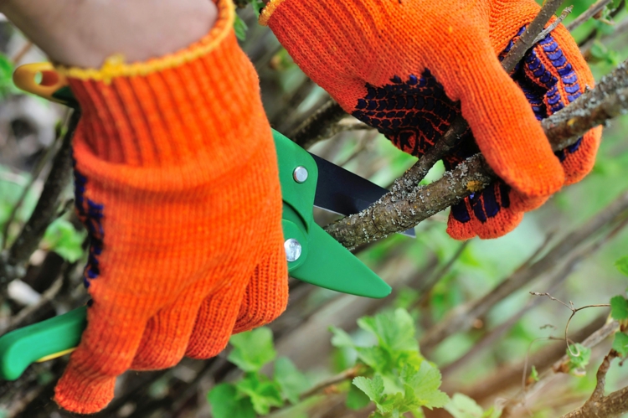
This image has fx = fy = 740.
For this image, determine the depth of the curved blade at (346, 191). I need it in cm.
34.7 cm
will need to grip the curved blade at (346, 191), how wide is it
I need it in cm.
2.0 cm
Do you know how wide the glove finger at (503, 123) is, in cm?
2.3 cm
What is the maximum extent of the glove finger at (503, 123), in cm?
6.4 cm
